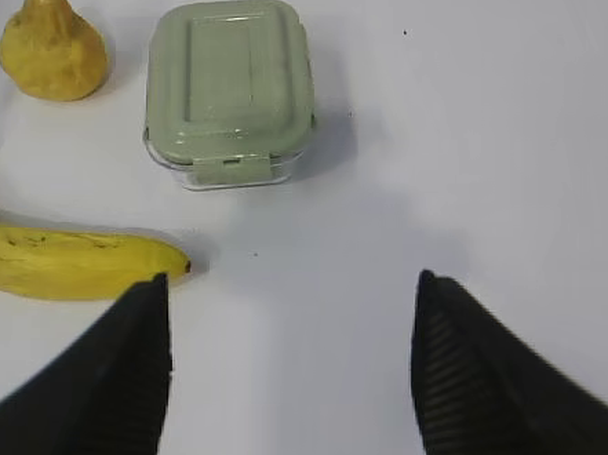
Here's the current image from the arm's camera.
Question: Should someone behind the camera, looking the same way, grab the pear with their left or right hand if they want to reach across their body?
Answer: right

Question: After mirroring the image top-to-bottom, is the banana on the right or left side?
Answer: left

